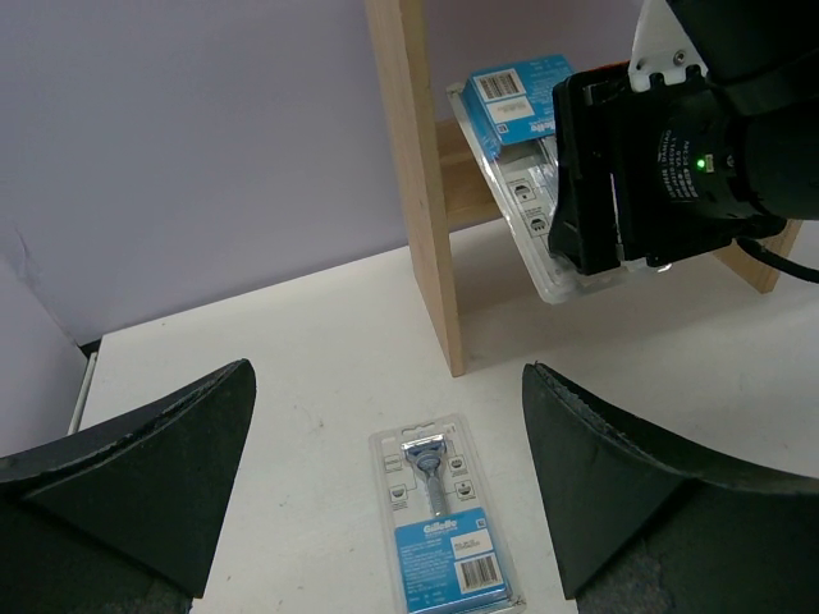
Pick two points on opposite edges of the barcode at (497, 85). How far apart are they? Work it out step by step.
Real span ≈ 3.0 cm
Edge pixels: (481, 89), (519, 81)
Span in the image = √((519 − 481)² + (89 − 81)²) = 39 px
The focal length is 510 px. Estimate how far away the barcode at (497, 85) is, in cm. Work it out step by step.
Depth = focal length × real span ÷ span in the image = 510 × 3.0 ÷ 39 = 39.2 cm
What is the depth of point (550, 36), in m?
0.628
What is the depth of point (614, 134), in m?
0.235
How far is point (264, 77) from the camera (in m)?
0.577
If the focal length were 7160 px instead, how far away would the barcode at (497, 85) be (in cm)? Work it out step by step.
Depth = focal length × real span ÷ span in the image = 7160 × 3.0 ÷ 39 = 550.8 cm
